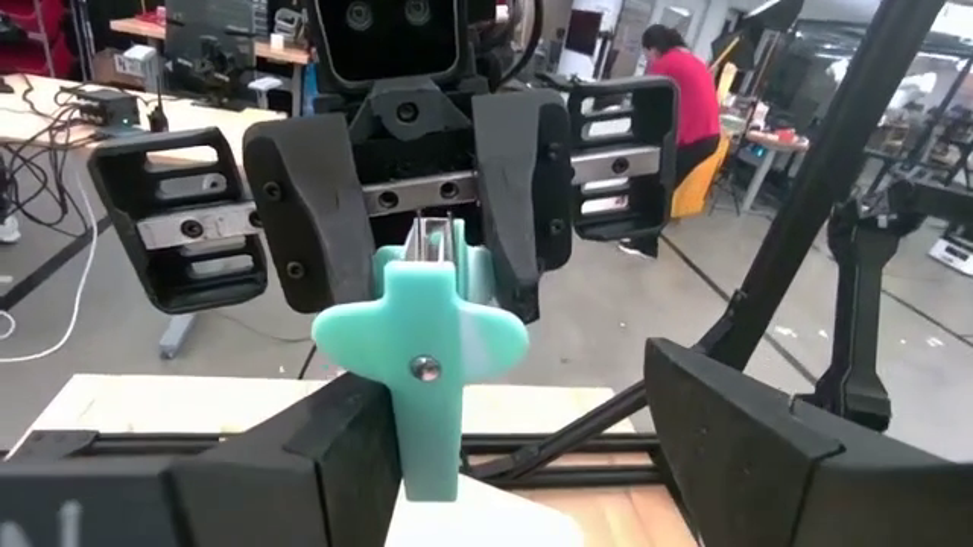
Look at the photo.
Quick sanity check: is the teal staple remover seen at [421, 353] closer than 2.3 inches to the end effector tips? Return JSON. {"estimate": true}
